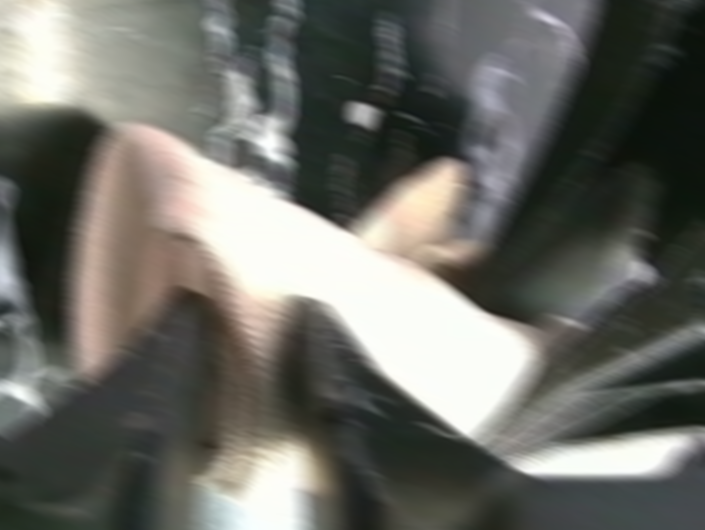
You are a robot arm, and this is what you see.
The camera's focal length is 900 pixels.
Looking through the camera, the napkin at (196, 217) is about 14 cm away.
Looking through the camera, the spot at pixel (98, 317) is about 15 cm away.
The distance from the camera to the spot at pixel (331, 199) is 21 cm.
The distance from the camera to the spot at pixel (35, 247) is 15 cm.
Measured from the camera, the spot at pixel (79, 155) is 15 cm away.
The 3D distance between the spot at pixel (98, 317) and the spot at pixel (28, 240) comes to 2 cm.
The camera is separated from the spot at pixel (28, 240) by 14 cm.
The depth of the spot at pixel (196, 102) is 17 cm.
